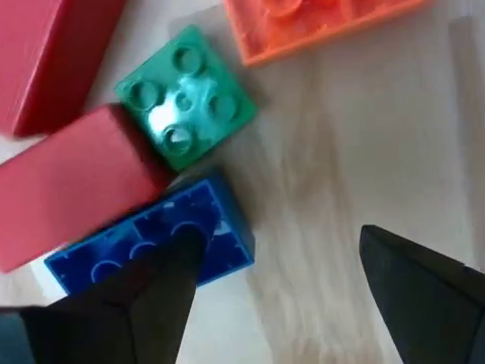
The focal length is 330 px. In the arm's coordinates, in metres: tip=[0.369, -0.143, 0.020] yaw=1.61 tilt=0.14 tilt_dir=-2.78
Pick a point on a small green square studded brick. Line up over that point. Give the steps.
Small green square studded brick: at (187, 96)
Spot straight below the gripper: (277, 225)
Gap right in the image ≈ -0.027 m
Gap up in the image ≈ 0.047 m
Image right, in the arm's axes = (cos(yaw), sin(yaw)) = (cos(1.61), sin(1.61)) = (-0.039, 0.999)
Image up, in the arm's axes = (-sin(yaw), cos(yaw)) = (-0.999, -0.039)
Move = gap right × image right + gap up × image up = -0.027 × (-0.039, 0.999) + 0.047 × (-0.999, -0.039) = (-0.046, -0.029) m
Goal = tip + move = (0.369, -0.143) + (-0.046, -0.029) = (0.323, -0.172) m
Length of the move = √((-0.046)² + (-0.029)²) = 0.054 m
Lined up already (within 0.02 m)? 0.054 ≥ 0.02, so no
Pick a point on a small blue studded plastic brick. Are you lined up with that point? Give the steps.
Small blue studded plastic brick: at (209, 211)
Spot straight below the gripper: (277, 225)
Gap right in the image ≈ -0.023 m
Gap up in the image ≈ 0.012 m
Image right, in the arm's axes = (cos(yaw), sin(yaw)) = (cos(1.61), sin(1.61)) = (-0.039, 0.999)
Image up, in the arm's axes = (-sin(yaw), cos(yaw)) = (-0.999, -0.039)
Move = gap right × image right + gap up × image up = -0.023 × (-0.039, 0.999) + 0.012 × (-0.999, -0.039) = (-0.011, -0.023) m
Goal = tip + move = (0.369, -0.143) + (-0.011, -0.023) = (0.358, -0.166) m
Length of the move = √((-0.011)² + (-0.023)²) = 0.025 m
Lined up (within 0.02 m)? 0.025 ≥ 0.02, so no
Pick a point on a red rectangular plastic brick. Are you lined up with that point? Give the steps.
Red rectangular plastic brick: at (49, 201)
Spot straight below the gripper: (277, 225)
Gap right in the image ≈ -0.067 m
Gap up in the image ≈ 0.018 m
Image right, in the arm's axes = (cos(yaw), sin(yaw)) = (cos(1.61), sin(1.61)) = (-0.039, 0.999)
Image up, in the arm's axes = (-sin(yaw), cos(yaw)) = (-0.999, -0.039)
Move = gap right × image right + gap up × image up = -0.067 × (-0.039, 0.999) + 0.018 × (-0.999, -0.039) = (-0.015, -0.068) m
Goal = tip + move = (0.369, -0.143) + (-0.015, -0.068) = (0.354, -0.211) m
Length of the move = √((-0.015)² + (-0.068)²) = 0.070 m
Lined up (within 0.02 m)? 0.070 ≥ 0.02, so no
